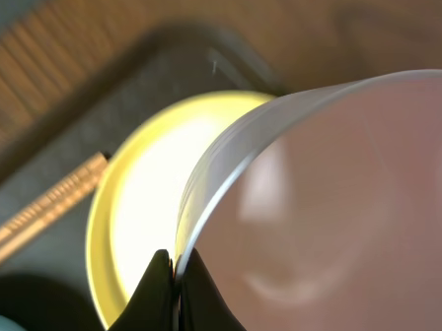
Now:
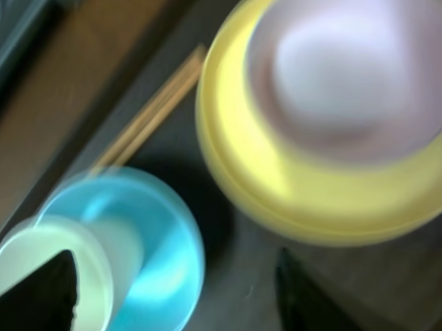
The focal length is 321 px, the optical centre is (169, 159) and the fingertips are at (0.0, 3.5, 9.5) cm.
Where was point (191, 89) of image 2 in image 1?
[85, 198]
